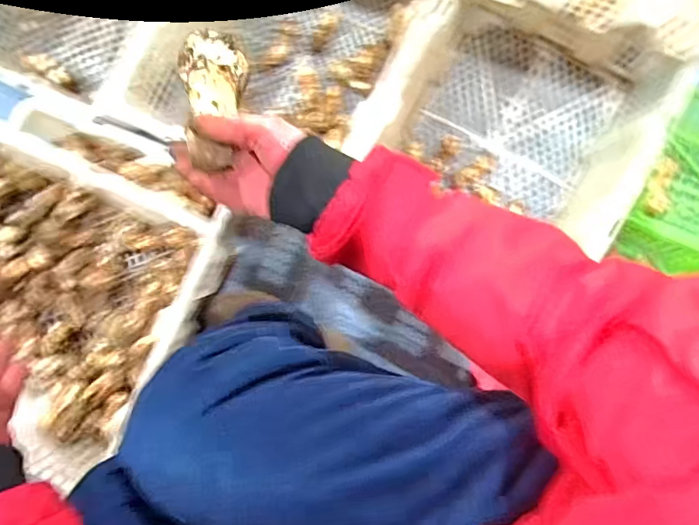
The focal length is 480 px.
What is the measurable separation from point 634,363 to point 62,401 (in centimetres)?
63.5

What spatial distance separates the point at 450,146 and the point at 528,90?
0.550ft

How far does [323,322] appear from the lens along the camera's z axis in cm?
81.1

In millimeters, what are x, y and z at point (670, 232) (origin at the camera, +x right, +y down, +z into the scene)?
(504, -47, 757)

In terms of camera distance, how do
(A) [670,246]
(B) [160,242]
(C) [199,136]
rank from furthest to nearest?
1. (A) [670,246]
2. (B) [160,242]
3. (C) [199,136]

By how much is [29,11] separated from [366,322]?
30.26 inches

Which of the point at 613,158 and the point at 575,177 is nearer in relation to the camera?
the point at 613,158

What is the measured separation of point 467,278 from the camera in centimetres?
33.3

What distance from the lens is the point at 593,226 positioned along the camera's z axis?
2.150 feet

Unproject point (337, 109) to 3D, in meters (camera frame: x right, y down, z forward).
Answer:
(-0.020, -0.249, 0.788)

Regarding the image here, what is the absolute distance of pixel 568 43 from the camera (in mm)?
801

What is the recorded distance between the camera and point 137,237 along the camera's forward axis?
0.63 metres

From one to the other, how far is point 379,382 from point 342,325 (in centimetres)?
44.4

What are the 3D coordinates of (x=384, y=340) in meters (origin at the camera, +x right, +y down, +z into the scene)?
(0.058, 0.131, 0.809)

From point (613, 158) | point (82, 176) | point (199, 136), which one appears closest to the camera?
point (199, 136)

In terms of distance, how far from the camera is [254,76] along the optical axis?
2.717 ft

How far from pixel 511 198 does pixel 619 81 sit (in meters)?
0.26

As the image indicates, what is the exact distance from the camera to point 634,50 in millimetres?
752

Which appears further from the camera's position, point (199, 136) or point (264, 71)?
point (264, 71)

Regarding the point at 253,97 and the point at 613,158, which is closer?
the point at 613,158

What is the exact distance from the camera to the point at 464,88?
31.49 inches

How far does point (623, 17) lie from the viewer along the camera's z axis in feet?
1.98

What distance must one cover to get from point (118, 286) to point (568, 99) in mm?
762
